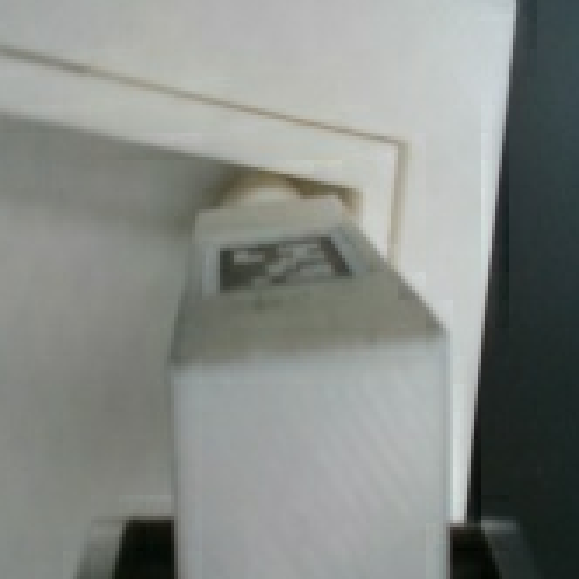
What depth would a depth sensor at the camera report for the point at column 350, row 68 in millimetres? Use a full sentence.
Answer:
From the lens, the point at column 350, row 68 is about 117 millimeters away.
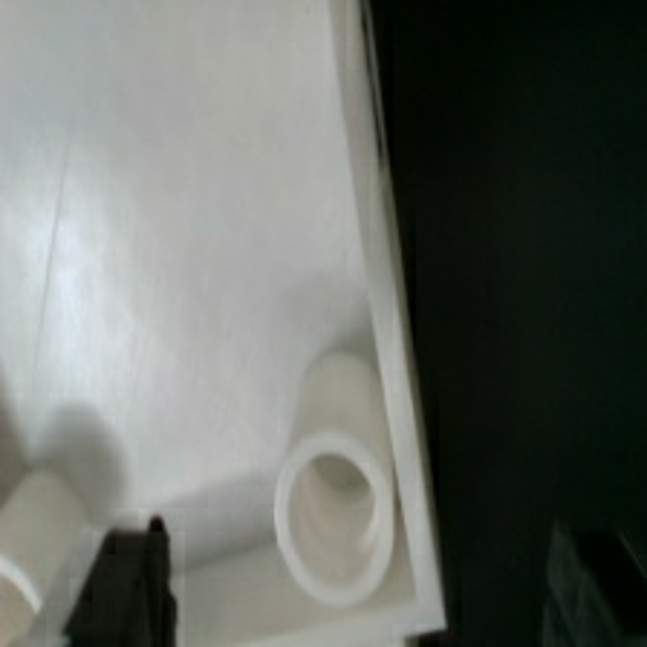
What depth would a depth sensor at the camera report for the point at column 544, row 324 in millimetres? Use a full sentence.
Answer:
From the lens, the point at column 544, row 324 is about 135 millimeters away.
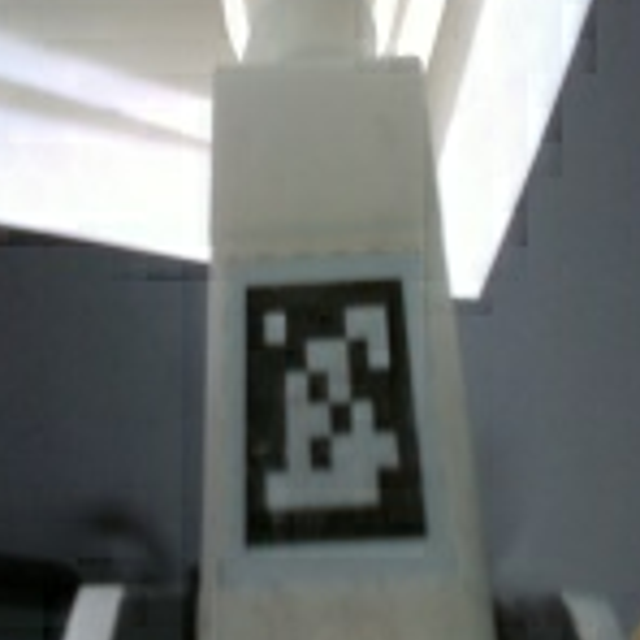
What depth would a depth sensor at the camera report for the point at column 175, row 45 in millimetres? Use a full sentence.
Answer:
From the lens, the point at column 175, row 45 is about 143 millimeters away.
